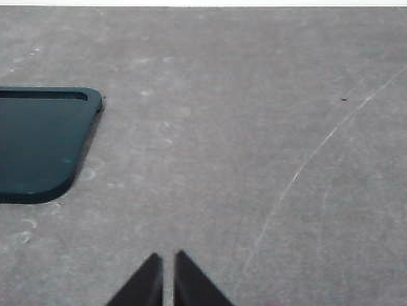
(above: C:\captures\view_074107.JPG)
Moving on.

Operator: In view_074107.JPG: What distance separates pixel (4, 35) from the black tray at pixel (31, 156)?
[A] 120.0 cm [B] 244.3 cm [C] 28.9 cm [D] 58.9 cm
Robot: C
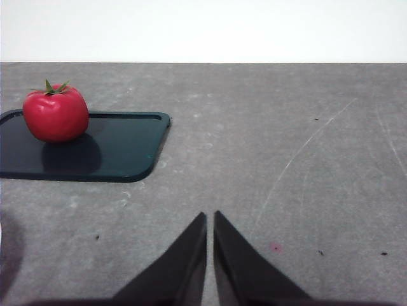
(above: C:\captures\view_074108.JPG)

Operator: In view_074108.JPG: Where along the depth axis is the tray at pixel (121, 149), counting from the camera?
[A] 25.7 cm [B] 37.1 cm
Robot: B
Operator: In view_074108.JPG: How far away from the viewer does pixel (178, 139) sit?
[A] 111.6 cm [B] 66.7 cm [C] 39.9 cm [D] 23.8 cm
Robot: C
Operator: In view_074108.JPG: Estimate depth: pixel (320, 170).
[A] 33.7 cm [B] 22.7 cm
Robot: A
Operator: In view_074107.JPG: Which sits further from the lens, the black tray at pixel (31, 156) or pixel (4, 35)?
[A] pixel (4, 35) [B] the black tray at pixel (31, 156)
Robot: A
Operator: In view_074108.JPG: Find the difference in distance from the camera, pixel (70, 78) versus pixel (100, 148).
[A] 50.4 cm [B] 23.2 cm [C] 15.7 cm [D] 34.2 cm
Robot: B
